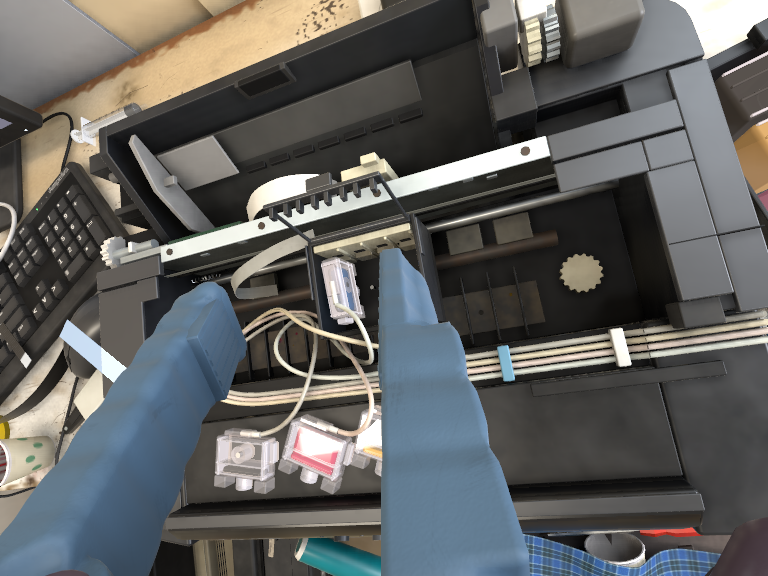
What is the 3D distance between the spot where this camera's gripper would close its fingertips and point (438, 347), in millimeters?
90

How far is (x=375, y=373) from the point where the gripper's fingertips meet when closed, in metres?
0.11

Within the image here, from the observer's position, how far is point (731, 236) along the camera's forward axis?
208mm

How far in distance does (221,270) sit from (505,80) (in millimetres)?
303

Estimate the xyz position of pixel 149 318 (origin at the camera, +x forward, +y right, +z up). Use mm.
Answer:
(329, -190, -25)

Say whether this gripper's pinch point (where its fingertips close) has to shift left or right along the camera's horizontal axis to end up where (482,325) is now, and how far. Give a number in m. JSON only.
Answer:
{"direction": "right", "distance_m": 0.075}

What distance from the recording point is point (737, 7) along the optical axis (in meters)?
0.30

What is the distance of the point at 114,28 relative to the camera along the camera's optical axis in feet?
1.53

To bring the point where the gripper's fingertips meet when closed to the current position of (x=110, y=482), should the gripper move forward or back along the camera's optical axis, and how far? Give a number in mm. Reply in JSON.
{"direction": "back", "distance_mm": 99}

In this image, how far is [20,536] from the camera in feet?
0.26

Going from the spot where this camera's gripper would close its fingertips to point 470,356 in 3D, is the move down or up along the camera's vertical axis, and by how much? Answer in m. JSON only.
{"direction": "down", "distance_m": 0.046}

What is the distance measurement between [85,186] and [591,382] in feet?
1.84

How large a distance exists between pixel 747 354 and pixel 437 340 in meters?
0.21

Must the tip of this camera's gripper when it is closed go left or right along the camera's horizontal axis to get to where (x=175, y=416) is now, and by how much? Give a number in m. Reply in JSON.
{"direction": "left", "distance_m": 0.067}

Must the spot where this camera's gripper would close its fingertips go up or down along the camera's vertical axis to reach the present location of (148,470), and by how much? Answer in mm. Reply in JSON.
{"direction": "down", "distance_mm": 51}

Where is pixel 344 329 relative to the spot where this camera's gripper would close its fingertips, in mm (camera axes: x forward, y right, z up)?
(122, -31, -34)

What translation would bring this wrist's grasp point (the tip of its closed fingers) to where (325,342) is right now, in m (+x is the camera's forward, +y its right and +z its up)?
(0.155, -0.051, -0.048)

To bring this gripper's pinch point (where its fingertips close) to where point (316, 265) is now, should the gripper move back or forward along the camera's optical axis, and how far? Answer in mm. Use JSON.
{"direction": "forward", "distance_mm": 97}

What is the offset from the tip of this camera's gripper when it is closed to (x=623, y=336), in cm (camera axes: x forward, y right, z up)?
(4.1, 13.8, -2.9)

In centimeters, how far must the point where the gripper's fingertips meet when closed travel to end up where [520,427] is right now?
13.1
